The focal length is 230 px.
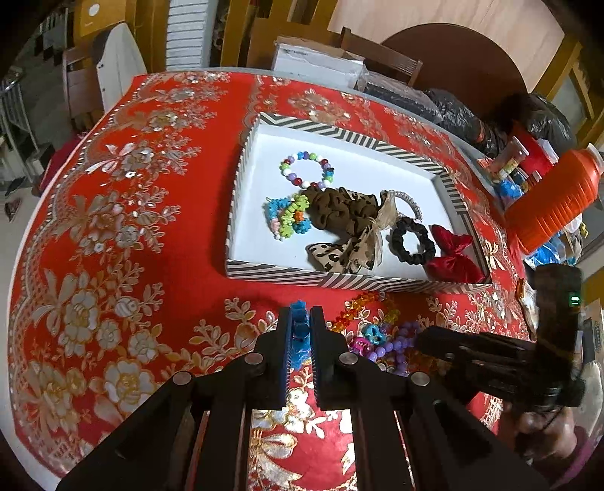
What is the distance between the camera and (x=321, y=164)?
290mm

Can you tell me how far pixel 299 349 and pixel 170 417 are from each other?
82 millimetres

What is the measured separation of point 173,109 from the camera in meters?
0.292

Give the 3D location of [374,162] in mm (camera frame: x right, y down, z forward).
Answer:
(111, -141, 329)

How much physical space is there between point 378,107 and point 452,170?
0.782ft

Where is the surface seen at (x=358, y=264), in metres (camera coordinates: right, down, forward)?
(0.049, 0.009, 0.200)

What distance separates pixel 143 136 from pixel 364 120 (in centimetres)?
41.0

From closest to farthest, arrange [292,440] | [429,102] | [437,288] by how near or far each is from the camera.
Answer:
[292,440]
[437,288]
[429,102]

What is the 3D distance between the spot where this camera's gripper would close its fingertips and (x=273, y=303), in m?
0.067

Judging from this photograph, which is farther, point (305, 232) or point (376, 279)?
point (305, 232)

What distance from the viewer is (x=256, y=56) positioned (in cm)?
68.3

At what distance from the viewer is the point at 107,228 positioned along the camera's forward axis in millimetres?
177

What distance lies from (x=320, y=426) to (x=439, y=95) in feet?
3.440

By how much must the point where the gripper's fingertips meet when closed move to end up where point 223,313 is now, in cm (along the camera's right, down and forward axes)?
(-6.4, 1.4, 4.6)

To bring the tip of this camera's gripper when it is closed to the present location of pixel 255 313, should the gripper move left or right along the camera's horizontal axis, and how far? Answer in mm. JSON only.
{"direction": "left", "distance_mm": 39}

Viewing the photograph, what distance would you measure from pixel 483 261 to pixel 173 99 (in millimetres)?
577

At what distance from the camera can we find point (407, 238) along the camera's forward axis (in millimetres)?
269

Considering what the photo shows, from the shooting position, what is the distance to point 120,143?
0.232 meters

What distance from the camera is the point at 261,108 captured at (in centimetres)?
34.1

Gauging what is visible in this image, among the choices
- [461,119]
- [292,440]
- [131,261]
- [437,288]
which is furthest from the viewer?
[461,119]

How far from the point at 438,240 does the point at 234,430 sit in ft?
1.047

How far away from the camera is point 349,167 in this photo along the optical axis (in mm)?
304

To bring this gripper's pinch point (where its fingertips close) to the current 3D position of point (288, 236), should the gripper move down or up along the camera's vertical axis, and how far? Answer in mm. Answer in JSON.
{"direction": "up", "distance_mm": 51}

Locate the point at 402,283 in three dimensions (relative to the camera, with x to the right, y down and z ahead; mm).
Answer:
(93, 27, 201)

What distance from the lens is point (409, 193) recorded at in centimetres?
31.9

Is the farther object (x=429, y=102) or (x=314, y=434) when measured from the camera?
(x=429, y=102)
